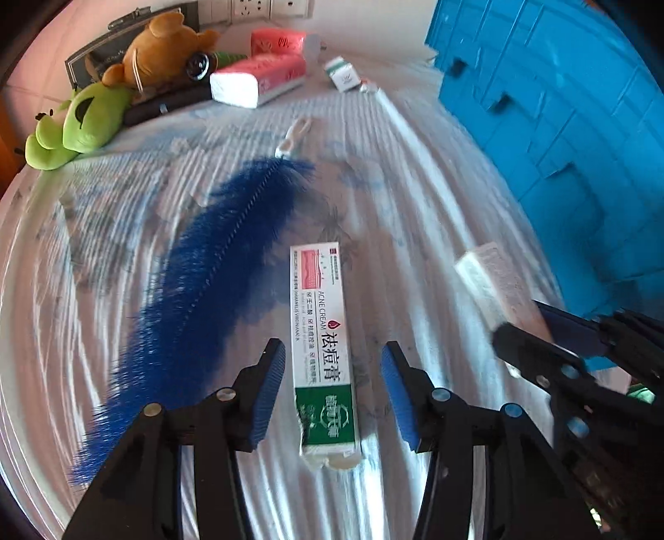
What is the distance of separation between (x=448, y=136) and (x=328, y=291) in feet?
0.986

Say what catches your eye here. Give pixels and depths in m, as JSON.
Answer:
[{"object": "bench", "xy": [415, 208], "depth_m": 0.215}, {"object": "acne cream box", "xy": [322, 345], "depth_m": 0.137}, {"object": "deep blue brush", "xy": [215, 266], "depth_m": 0.166}]

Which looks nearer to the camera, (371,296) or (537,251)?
(371,296)

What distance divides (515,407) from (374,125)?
313mm

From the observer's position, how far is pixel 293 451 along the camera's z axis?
4.96 inches

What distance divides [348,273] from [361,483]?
0.469 ft

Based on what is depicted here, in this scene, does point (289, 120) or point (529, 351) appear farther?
point (289, 120)

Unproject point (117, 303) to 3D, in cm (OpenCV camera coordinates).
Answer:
(-16.3, 1.7, 14.4)

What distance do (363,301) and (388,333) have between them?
0.090 ft

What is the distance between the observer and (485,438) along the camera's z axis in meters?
0.061

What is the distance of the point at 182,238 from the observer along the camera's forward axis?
174 mm

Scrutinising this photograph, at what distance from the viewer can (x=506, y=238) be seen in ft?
0.722

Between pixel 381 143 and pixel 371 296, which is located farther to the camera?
pixel 381 143

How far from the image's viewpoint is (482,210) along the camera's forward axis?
0.231 metres

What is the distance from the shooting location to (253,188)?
18.6cm

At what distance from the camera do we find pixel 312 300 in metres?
0.147

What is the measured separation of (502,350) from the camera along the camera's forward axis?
3.65 inches

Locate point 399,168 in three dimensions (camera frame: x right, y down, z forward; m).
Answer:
(0.070, -0.115, 0.237)
